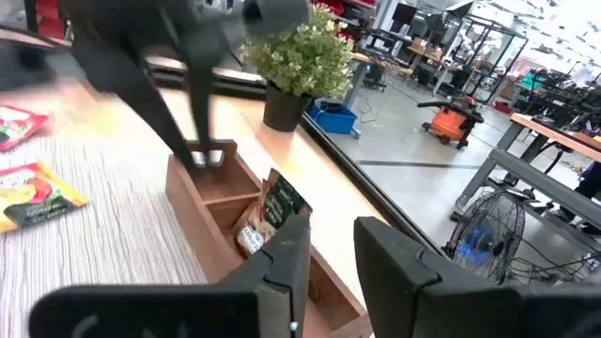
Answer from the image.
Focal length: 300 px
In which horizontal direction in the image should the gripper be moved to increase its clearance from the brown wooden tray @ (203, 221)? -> right
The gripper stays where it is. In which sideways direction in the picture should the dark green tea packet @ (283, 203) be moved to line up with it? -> right
